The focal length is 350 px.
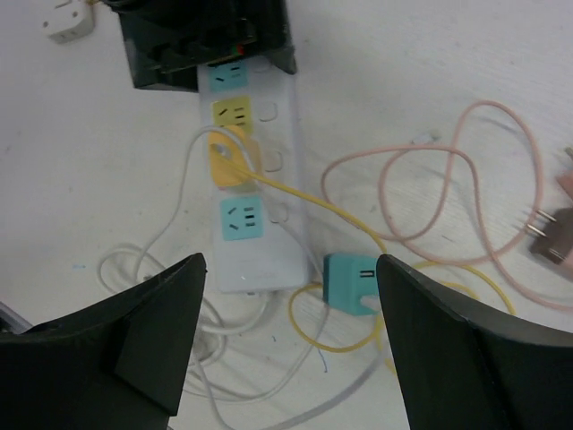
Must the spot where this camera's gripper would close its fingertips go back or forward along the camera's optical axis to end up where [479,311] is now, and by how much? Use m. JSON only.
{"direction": "back", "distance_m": 0.063}

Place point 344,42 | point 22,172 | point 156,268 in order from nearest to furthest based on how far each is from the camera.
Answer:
1. point 344,42
2. point 156,268
3. point 22,172

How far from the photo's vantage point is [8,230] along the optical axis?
1.236 feet

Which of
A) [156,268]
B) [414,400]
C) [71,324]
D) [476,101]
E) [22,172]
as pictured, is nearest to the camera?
[71,324]

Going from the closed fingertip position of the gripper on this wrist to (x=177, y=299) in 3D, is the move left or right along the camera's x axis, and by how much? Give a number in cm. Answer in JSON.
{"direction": "left", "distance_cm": 3.6}

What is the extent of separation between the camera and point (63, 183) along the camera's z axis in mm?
363

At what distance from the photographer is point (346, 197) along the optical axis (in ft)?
0.983

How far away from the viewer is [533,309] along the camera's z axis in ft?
0.871

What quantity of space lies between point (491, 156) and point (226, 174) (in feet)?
0.675

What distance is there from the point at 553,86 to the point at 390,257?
0.773ft

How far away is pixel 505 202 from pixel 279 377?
0.236 metres

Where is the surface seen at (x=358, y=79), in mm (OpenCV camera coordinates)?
(56, -121, 300)

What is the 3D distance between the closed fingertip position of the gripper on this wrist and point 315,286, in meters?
0.156

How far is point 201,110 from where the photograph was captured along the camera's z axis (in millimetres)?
298

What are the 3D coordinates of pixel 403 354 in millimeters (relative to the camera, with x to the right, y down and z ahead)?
(36, 44, 115)

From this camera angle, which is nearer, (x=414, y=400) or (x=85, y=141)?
(x=414, y=400)

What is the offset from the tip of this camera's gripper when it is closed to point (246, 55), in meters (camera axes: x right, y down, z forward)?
(-0.029, -0.125, 0.078)

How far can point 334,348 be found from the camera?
29.8cm

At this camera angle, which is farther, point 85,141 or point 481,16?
point 85,141

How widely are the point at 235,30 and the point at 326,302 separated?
20.2 centimetres

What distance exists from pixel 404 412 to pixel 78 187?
14.66 inches

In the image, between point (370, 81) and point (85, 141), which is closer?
point (370, 81)

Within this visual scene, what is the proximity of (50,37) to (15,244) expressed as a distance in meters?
0.220

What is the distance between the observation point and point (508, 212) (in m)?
0.271

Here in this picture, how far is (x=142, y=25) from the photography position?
226 millimetres

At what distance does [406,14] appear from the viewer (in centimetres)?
29.3

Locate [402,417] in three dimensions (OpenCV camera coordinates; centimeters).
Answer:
(8.9, 16.0, 28.5)
